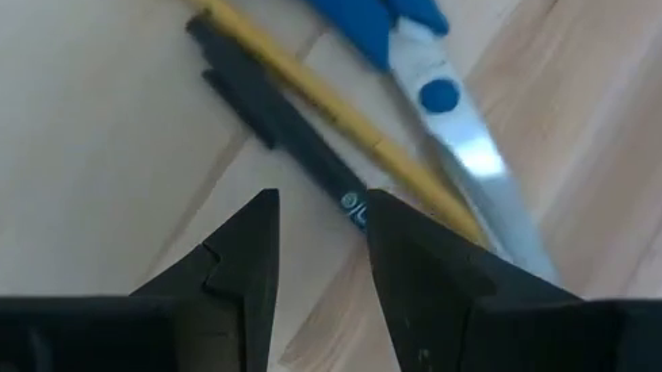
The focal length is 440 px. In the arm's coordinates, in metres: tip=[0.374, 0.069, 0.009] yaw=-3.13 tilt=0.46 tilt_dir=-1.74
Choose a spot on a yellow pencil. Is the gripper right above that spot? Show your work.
Yellow pencil: at (298, 84)
Going straight down, the gripper lands at: (312, 202)
Offset right in the picture ≈ -0.005 m
Offset up in the picture ≈ 0.034 m
Picture right, in the arm's axes = (cos(yaw), sin(yaw)) = (cos(-3.13), sin(-3.13)) = (-1.000, -0.012)
Picture up, in the arm's axes = (-sin(yaw), cos(yaw)) = (0.012, -1.000)
Move = offset right × picture right + offset up × picture up = -0.005 × (-1.000, -0.012) + 0.034 × (0.012, -1.000) = (0.005, -0.034) m
New position = tip + move = (0.374, 0.069) + (0.005, -0.034) = (0.379, 0.035) m
Length of the move = √(0.005² + (-0.034)²) = 0.034 m
Lined up (within 0.02 m)? 0.034 ≥ 0.02, so no
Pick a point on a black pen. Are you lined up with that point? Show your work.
Black pen: at (279, 129)
Going straight down, the gripper lands at: (312, 202)
Offset right in the picture ≈ -0.011 m
Offset up in the picture ≈ 0.021 m
Picture right, in the arm's axes = (cos(yaw), sin(yaw)) = (cos(-3.13), sin(-3.13)) = (-1.000, -0.012)
Picture up, in the arm's axes = (-sin(yaw), cos(yaw)) = (0.012, -1.000)
Move = offset right × picture right + offset up × picture up = -0.011 × (-1.000, -0.012) + 0.021 × (0.012, -1.000) = (0.011, -0.021) m
New position = tip + move = (0.374, 0.069) + (0.011, -0.021) = (0.385, 0.048) m
Length of the move = √(0.011² + (-0.021)²) = 0.024 m
Lined up (within 0.02 m)? 0.024 ≥ 0.02, so no
